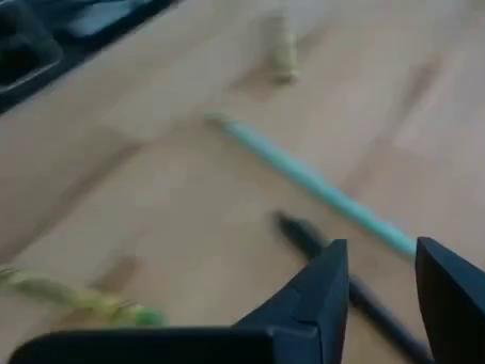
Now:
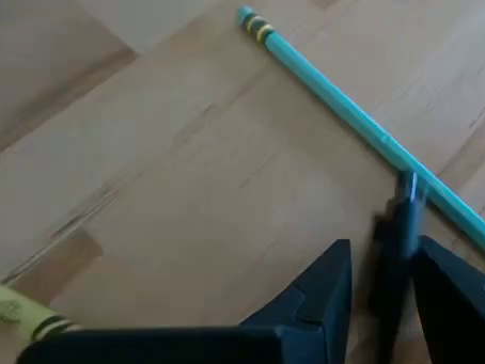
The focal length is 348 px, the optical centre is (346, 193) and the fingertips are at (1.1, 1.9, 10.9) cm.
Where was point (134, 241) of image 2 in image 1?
[163, 256]
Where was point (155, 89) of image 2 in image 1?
[158, 165]
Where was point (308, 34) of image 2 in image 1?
[252, 118]
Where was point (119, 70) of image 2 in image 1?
[132, 157]
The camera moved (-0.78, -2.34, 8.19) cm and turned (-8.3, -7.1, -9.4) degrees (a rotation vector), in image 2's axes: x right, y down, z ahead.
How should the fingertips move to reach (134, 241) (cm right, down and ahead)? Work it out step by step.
Match in image 1: (163, 256)
Lens distortion: small
Without the rotation = (163, 256) rotated by (8.3, 7.1, 9.4) degrees = (213, 178)
Shift in x = 213 − 134 = 79 px
Pixels from centre = 213 − 346 = -133 px
Depth = (focal length × move right − pixels from centre × move ahead) / shift = (348 × (-0.78) − (-133) × 8.19) / 79 = (-271.44 − (-1089.27)) / 79 = 817.83 / 79 = 10.4 cm
Right of the camera = (x − centre x) × depth / focal length = (134 − 346) × 10.4 / 348 = -6.3 cm
Down from the camera = (y − centre y) × depth / focal length = (241 − 193) × 10.4 / 348 = 1.4 cm
Offset = (right, down, depth) − fingertips = (-6.3, 1.4, 10.4) − (1.1, 1.9, 10.9) = (-7.4, -0.5, -0.5) cm
If I closed now, would that point be between the fingertips? no
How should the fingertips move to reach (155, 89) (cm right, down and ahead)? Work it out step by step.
Match in image 1: (158, 165)
Lens distortion: small
Without the rotation = (158, 165) rotated by (8.3, 7.1, 9.4) degrees = (217, 90)
Shift in x = 217 − 155 = 62 px
Pixels from centre = 217 − 346 = -129 px
Depth = (focal length × move right − pixels from centre × move ahead) / shift = (348 × (-0.78) − (-129) × 8.19) / 62 = (-271.44 − (-1056.51)) / 62 = 785.07 / 62 = 12.7 cm
Right of the camera ≈ -7.1 cm
Down from the camera ≈ -3.9 cm
Offset = (right, down, depth) − fingertips = (-7.1, -3.9, 12.7) − (1.1, 1.9, 10.9) = (-8.2, -5.8, 1.8) cm
If I closed now, would that point be between the fingertips? no
